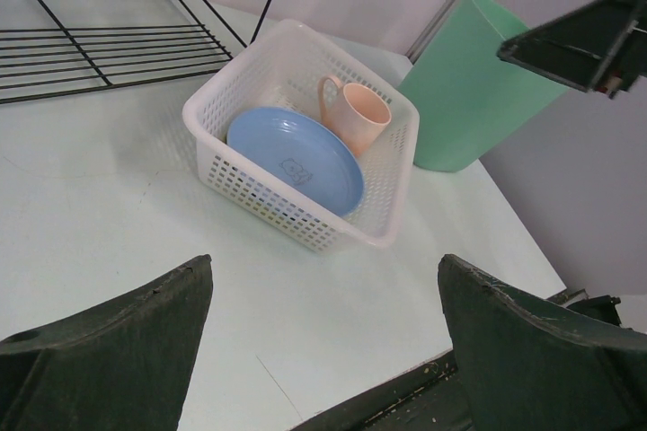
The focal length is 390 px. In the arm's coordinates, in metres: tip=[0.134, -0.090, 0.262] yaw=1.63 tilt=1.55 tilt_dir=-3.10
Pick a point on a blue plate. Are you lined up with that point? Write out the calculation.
Blue plate: at (285, 141)
Where the gripper would land, going straight down: (177, 406)
Error right in the picture ≈ 0.064 m
Error up in the picture ≈ 0.354 m
Picture right, in the arm's axes = (cos(yaw), sin(yaw)) = (cos(1.63), sin(1.63)) = (-0.059, 0.998)
Picture up, in the arm's axes = (-sin(yaw), cos(yaw)) = (-0.998, -0.059)
Move = error right × picture right + error up × picture up = 0.064 × (-0.059, 0.998) + 0.354 × (-0.998, -0.059) = (-0.357, 0.043) m
New position = tip + move = (0.134, -0.090) + (-0.357, 0.043) = (-0.223, -0.047) m
Distance to move = √((-0.357)² + 0.043²) = 0.360 m
Lined up (within 0.02 m)? 0.360 ≥ 0.02, so no
